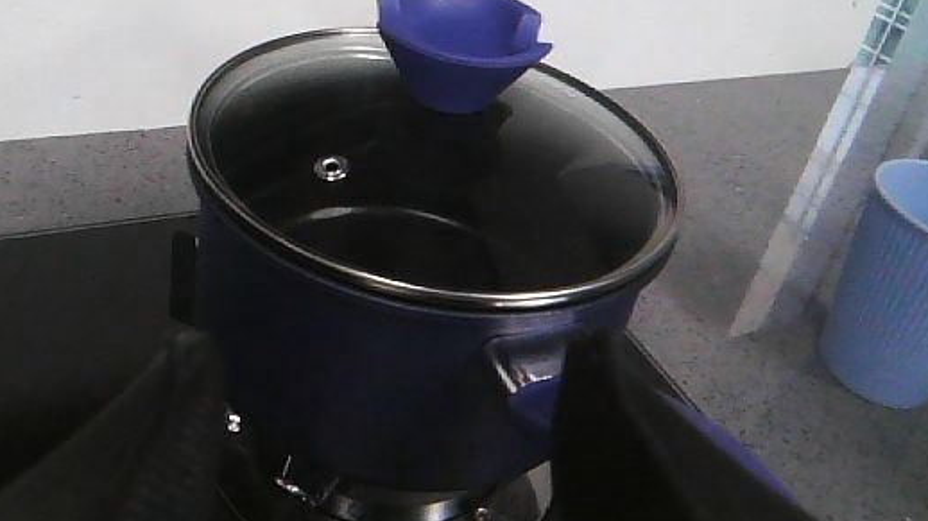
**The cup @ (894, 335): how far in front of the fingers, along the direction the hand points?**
roughly 26.3cm

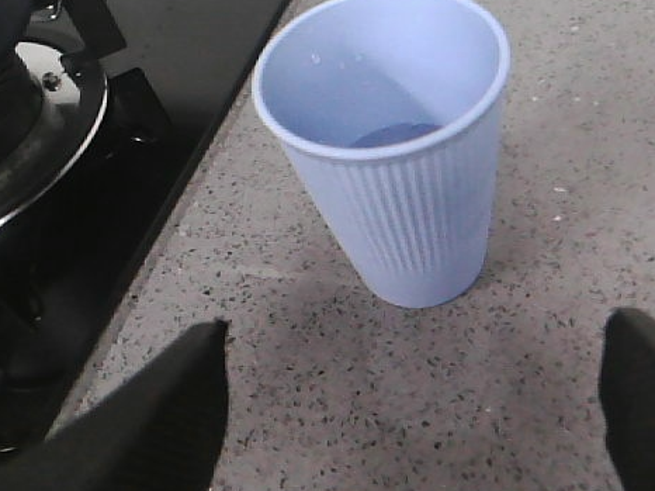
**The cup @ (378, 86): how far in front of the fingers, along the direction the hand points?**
roughly 15.3cm

